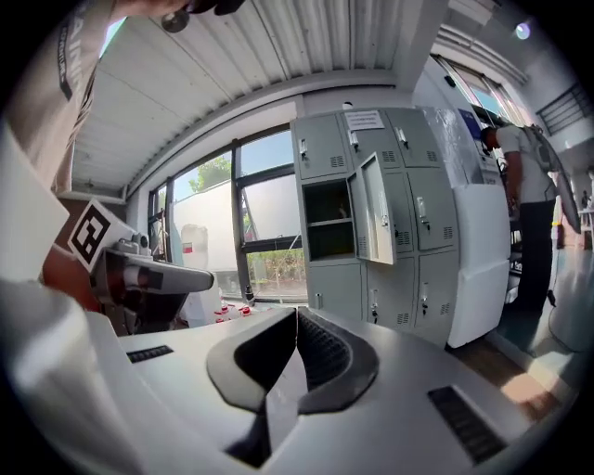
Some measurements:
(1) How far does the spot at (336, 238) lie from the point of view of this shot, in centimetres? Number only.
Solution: 104.6
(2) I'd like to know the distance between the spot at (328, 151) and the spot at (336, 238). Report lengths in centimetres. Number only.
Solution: 61.1
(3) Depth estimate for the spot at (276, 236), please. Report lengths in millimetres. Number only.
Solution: 1595
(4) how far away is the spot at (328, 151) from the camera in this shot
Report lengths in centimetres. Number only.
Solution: 69.9
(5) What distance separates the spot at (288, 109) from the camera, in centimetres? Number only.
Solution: 130.5
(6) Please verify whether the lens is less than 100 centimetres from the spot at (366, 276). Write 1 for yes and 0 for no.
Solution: 1
